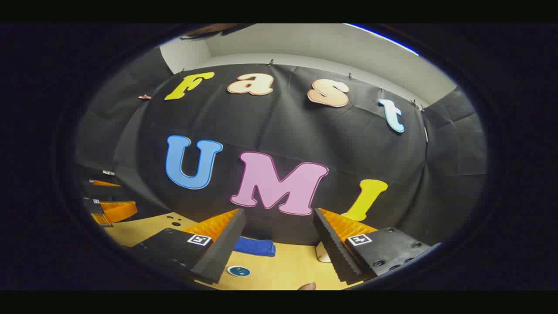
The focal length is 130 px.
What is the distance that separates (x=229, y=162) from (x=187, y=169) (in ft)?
0.787

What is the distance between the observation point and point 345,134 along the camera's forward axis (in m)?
0.516

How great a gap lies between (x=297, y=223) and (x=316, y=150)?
0.388 metres

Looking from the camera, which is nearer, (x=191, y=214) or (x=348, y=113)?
(x=348, y=113)

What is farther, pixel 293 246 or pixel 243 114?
pixel 293 246

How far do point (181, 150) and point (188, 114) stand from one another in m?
0.223

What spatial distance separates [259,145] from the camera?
0.528 metres

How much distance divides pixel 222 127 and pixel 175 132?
0.305 m

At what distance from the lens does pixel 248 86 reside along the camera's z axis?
1.693 ft

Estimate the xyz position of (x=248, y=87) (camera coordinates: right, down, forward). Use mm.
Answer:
(-152, -443, 515)

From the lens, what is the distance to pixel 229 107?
51.2cm

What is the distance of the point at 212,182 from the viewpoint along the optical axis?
533mm

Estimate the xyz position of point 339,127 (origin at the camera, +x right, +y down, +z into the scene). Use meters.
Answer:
(0.268, -0.201, 0.515)

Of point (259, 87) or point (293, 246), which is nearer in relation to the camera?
point (259, 87)

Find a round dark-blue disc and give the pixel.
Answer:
[238, 271]

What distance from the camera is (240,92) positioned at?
0.512m

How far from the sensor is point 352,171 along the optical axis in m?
0.531

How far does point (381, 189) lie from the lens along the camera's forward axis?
52.5 cm
